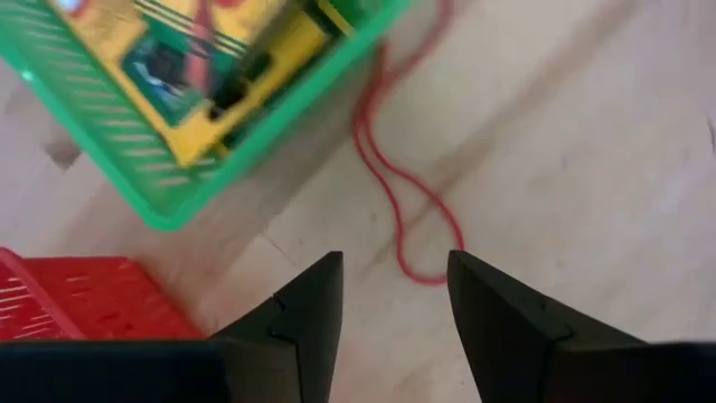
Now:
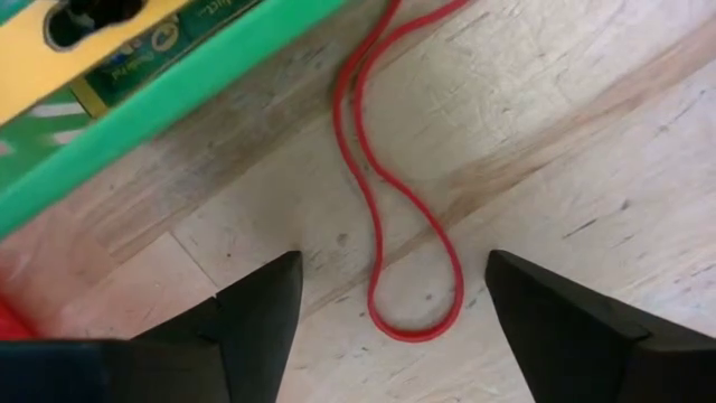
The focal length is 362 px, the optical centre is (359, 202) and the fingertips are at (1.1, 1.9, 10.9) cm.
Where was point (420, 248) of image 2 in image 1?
[427, 216]
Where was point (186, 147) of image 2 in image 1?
[268, 176]
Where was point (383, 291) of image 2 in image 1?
[407, 252]
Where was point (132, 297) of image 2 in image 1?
[241, 285]
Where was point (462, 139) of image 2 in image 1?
[439, 137]
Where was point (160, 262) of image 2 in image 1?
[257, 255]
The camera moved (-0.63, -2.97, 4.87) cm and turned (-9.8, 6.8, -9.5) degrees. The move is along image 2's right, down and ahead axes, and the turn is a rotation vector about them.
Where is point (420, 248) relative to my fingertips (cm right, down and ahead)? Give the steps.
In image 1: (427, 216)
Lens distortion: small
Without the rotation = (427, 216) rotated by (9.8, -6.8, 9.5) degrees = (386, 162)
Parallax in y = 162 - 248 = -86 px
Pixels from centre = 162 - 202 = -40 px
Depth = (focal length × move down - pixels from centre × move ahead) / parallax = (362 × (-2.97) - (-40) × 4.87) / (-86) = (-1075.14 - (-194.8)) / (-86) = -880.34 / (-86) = 10.2 cm
Right of the camera = (x - centre x) × depth / focal length = (420 - 359) × 10.2 / 362 = 1.7 cm
Down from the camera = (y - centre y) × depth / focal length = (248 - 202) × 10.2 / 362 = 1.3 cm
From the fingertips = (right, down, depth) - fingertips = (1.7, 1.3, 10.2) - (1.1, 1.9, 10.9) = (0.6, -0.6, -0.7) cm
Would closing now pinch that exact spot? yes
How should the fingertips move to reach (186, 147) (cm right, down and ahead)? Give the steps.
In image 1: (268, 176)
Lens distortion: small
Without the rotation = (268, 176) rotated by (9.8, -6.8, 9.5) degrees = (228, 91)
Parallax in y = 91 - 147 = -56 px
Pixels from centre = 91 - 202 = -111 px
Depth = (focal length × move down - pixels from centre × move ahead) / parallax = (362 × (-2.97) - (-111) × 4.87) / (-56) = (-1075.14 - (-540.57)) / (-56) = -534.57 / (-56) = 9.5 cm
Right of the camera = (x - centre x) × depth / focal length = (186 - 359) × 9.5 / 362 = -4.5 cm
Down from the camera = (y - centre y) × depth / focal length = (147 - 202) × 9.5 / 362 = -1.4 cm
From the fingertips = (right, down, depth) - fingertips = (-4.5, -1.4, 9.5) - (1.1, 1.9, 10.9) = (-5.6, -3.3, -1.4) cm
Would closing now pinch that exact spot? no
